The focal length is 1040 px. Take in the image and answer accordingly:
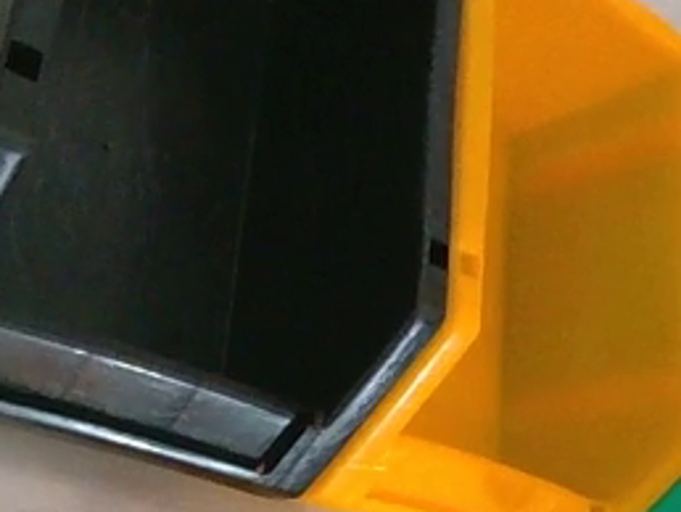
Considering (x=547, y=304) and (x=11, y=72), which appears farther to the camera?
(x=547, y=304)

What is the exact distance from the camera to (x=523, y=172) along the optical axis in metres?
0.409

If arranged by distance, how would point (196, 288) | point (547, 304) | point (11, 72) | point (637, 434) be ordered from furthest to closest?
point (547, 304) > point (637, 434) > point (196, 288) > point (11, 72)

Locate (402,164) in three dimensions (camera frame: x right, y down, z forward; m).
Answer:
(0.015, -0.023, 0.270)

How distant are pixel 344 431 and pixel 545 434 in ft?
0.402

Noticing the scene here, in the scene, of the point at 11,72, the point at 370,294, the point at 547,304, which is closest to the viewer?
the point at 11,72

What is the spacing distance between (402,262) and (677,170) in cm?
14.3

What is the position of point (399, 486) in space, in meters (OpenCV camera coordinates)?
(0.016, 0.064, 0.285)

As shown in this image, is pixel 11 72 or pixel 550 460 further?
pixel 550 460

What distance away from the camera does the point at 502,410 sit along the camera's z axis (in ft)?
1.236

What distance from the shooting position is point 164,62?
1.027 feet

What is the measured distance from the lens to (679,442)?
12.77 inches

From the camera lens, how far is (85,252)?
0.277 meters

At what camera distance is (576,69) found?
0.374 metres

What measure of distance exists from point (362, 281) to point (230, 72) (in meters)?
0.098

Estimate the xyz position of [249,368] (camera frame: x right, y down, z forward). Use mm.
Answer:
(-26, 32, 289)

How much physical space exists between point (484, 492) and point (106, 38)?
17.2cm

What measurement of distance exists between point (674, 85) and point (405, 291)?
166 mm

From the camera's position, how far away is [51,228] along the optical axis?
0.272m

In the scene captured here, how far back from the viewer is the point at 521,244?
1.306 feet

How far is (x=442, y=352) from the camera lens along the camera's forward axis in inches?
10.09

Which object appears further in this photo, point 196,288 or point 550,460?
point 550,460

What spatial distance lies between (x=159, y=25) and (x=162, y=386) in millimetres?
128
